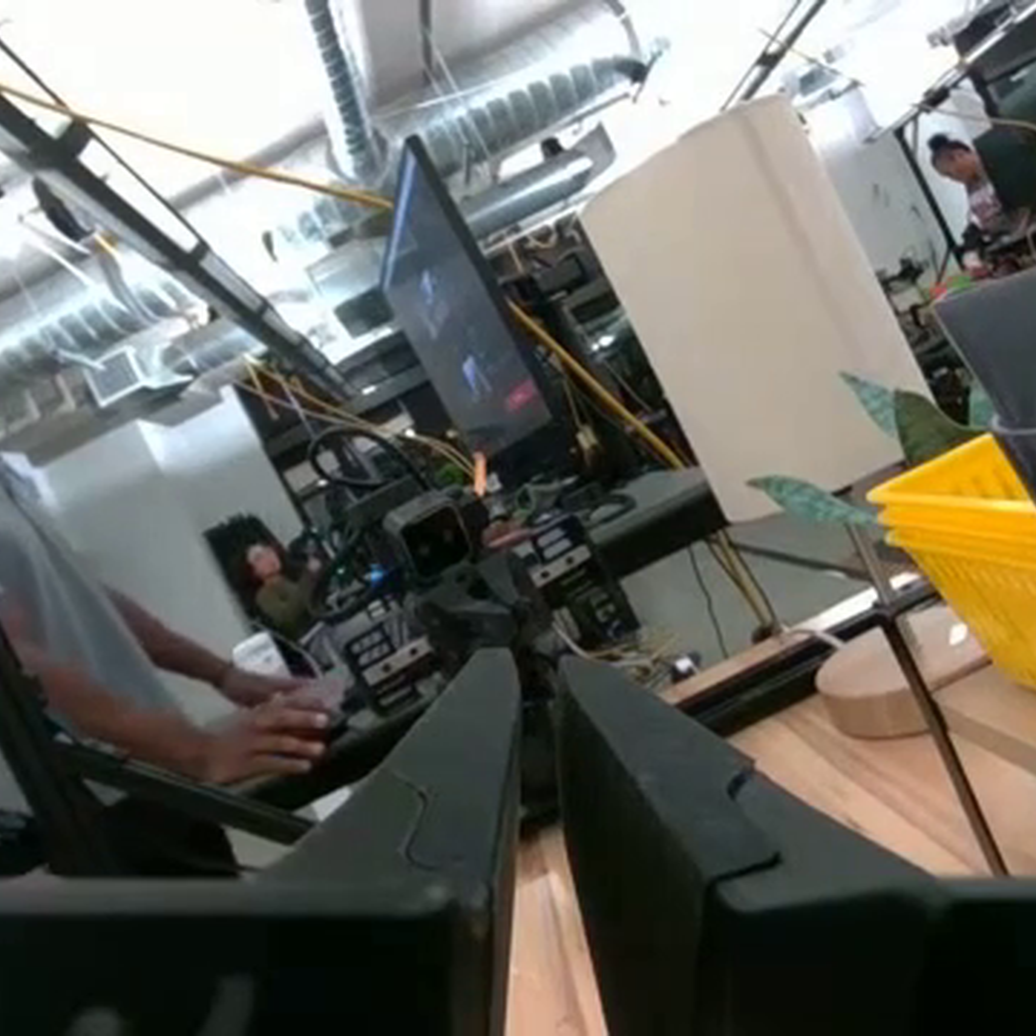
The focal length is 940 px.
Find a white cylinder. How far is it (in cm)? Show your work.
Location: (723, 231)
Edge pixels: (651, 364), (866, 259)
Span in pixels = sqrt((866 - 651)^2 + (364 - 259)^2) = 239 px
Actual span ≈ 14.7 cm
Distance = focal length * actual span / span in pixels = 940 * 14.7 / 239 = 57.8 cm
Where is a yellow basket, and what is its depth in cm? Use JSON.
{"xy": [959, 513], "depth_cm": 24.6}
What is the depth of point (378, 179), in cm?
492.0
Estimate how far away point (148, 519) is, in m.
5.256
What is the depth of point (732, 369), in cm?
59.6
